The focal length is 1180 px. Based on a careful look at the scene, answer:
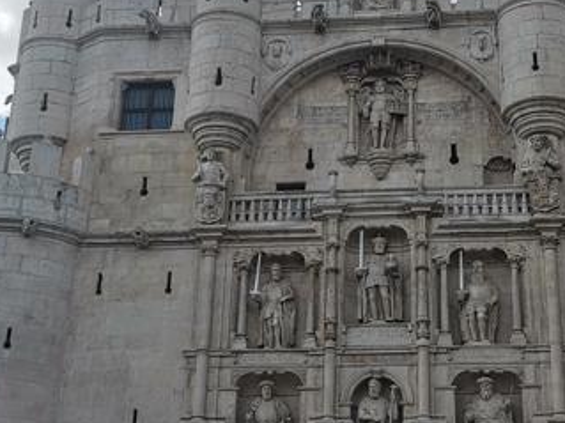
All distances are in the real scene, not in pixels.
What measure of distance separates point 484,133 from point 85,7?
1089cm

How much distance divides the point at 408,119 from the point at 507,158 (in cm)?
258

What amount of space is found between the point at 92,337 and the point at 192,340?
2.28m

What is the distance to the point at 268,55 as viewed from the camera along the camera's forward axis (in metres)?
29.4

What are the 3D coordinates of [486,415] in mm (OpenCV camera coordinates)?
(4281, 4285, 24707)

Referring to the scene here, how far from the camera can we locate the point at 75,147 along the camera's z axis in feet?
96.6

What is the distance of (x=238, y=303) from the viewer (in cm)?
2674

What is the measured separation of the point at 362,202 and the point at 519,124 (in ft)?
13.6

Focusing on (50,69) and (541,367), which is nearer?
(541,367)

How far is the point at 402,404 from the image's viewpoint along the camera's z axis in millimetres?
25091

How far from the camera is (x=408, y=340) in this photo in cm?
2562

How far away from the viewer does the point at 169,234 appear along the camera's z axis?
2750 cm

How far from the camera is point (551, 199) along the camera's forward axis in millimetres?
26132

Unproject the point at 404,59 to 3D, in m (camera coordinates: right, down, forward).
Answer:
(3.03, -3.78, 29.11)

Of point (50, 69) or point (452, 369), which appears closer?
point (452, 369)

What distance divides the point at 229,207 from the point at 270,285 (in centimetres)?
216

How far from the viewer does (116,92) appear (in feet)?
97.2

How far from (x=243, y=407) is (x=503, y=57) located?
10277 millimetres

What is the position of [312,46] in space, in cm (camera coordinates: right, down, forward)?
(75, -410, 2932)

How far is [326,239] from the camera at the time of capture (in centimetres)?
2666
